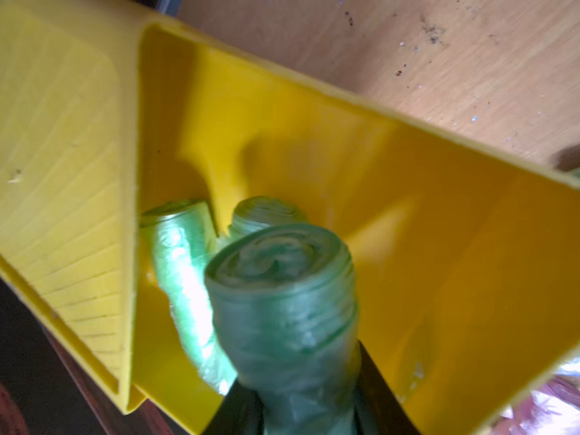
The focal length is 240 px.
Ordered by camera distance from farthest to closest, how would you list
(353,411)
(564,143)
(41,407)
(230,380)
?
1. (41,407)
2. (564,143)
3. (230,380)
4. (353,411)

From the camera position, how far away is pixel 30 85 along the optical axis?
94 mm

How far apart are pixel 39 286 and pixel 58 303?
21 millimetres

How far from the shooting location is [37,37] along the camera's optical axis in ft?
0.26

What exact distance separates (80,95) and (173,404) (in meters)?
0.16

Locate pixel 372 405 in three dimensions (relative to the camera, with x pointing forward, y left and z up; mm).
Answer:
(63, -22, -46)

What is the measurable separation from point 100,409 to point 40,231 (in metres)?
0.49

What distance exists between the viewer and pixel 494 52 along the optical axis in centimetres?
19.0

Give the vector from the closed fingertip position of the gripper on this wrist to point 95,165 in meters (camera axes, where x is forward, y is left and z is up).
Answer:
(-0.005, 0.075, 0.067)

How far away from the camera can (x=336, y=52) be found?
24.6 cm

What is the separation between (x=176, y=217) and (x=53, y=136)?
54 mm

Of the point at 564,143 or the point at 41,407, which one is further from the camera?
the point at 41,407

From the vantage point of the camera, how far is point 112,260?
0.11 metres

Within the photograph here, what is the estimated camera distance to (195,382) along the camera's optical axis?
15.9cm

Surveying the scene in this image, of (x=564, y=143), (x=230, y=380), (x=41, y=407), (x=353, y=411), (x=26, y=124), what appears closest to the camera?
(x=353, y=411)

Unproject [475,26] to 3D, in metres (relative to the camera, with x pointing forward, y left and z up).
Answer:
(0.191, -0.153, 0.147)

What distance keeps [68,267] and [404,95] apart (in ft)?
0.91

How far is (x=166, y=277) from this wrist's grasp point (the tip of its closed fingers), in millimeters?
83

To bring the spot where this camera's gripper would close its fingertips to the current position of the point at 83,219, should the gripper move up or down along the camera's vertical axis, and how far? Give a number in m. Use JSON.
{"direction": "up", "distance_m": 0.049}

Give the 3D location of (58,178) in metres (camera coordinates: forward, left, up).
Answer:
(0.108, 0.098, 0.015)

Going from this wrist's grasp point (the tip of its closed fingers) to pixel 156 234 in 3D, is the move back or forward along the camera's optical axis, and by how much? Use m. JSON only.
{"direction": "forward", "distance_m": 0.032}

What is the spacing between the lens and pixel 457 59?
202 millimetres

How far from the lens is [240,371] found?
0.06 meters

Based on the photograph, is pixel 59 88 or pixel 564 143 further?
pixel 564 143

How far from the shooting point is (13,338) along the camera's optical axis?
1.382ft

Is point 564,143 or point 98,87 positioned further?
point 564,143

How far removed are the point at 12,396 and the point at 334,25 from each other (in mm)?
658
